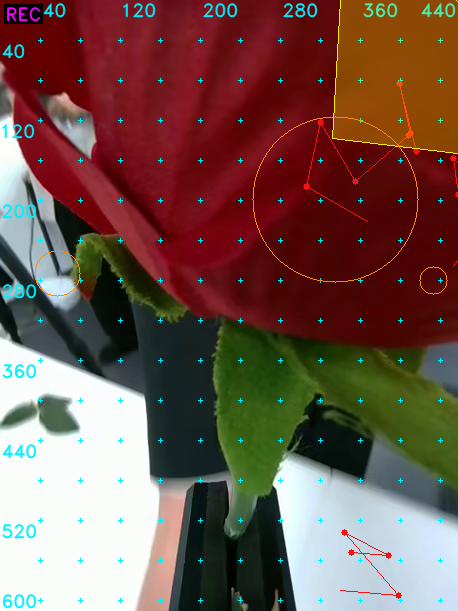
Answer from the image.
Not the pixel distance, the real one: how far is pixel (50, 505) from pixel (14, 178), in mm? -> 2134
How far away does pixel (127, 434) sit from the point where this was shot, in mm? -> 553
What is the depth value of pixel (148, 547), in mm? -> 418
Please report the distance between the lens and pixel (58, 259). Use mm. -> 2583
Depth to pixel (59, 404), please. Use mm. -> 598
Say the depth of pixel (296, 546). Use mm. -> 407
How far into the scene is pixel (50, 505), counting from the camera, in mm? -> 468
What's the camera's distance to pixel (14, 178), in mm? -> 2100
